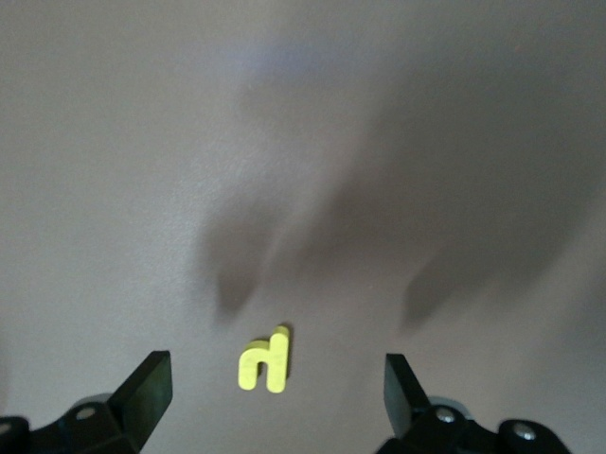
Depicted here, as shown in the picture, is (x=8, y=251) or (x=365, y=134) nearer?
(x=365, y=134)

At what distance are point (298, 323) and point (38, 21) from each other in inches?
6.93

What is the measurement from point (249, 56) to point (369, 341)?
14.4 cm

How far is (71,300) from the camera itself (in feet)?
0.607

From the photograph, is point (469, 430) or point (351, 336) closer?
point (469, 430)

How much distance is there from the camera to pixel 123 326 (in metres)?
0.187

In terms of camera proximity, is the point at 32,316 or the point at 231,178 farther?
the point at 32,316

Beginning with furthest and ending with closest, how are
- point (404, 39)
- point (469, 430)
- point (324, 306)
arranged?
point (324, 306) > point (404, 39) > point (469, 430)

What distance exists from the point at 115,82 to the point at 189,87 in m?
0.033

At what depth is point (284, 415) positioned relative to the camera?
19.6 cm

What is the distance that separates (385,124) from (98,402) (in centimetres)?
14.6

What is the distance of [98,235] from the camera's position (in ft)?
0.577

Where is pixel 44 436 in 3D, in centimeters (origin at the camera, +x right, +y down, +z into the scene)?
(-7.4, 5.9, 10.3)

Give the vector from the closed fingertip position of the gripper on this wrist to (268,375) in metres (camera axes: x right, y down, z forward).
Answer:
(-0.007, 0.013, 0.017)

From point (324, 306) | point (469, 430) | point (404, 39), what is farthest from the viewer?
point (324, 306)

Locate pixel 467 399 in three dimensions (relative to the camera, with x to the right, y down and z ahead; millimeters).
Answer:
(84, 89, 189)

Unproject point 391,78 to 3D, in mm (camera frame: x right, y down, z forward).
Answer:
(36, -63, 153)

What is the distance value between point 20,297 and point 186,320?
87 mm

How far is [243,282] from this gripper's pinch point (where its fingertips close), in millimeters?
41

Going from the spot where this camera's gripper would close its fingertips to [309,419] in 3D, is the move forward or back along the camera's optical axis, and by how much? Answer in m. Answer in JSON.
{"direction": "forward", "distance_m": 0.032}

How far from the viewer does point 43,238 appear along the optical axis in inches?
7.00

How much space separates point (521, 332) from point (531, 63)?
0.403ft

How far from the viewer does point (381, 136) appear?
0.158 m

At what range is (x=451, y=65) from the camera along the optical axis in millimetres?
150

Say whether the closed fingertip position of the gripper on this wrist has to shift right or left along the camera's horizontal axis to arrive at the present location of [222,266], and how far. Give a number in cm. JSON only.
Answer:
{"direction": "left", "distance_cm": 2.9}

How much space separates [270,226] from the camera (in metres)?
0.171

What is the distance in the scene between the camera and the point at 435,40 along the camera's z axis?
0.148 m
